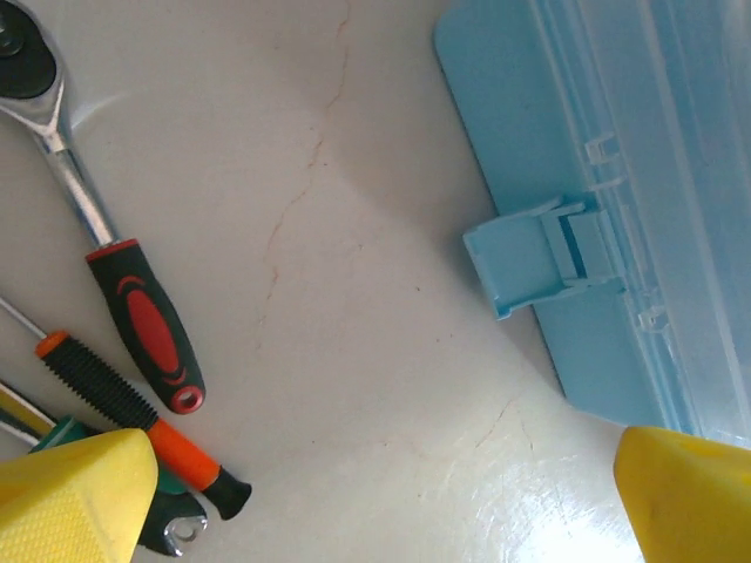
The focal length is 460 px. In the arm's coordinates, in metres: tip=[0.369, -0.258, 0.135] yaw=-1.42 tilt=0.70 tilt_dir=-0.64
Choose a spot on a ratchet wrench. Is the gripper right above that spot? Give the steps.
Ratchet wrench: at (32, 81)
Spot straight below the gripper: (244, 372)
Gap right in the picture ≈ -0.070 m
Gap up in the picture ≈ 0.102 m
Picture right, in the arm's axes = (cos(yaw), sin(yaw)) = (cos(-1.42), sin(-1.42)) = (0.150, -0.989)
Picture up, in the arm's axes = (-sin(yaw), cos(yaw)) = (0.989, 0.150)
Move = gap right × picture right + gap up × picture up = -0.070 × (0.150, -0.989) + 0.102 × (0.989, 0.150) = (0.090, 0.085) m
Target = tip + move = (0.369, -0.258) + (0.090, 0.085) = (0.459, -0.173) m
Distance to move = √(0.090² + 0.085²) = 0.124 m
Lined up (within 0.02 m)? 0.124 ≥ 0.02, so no
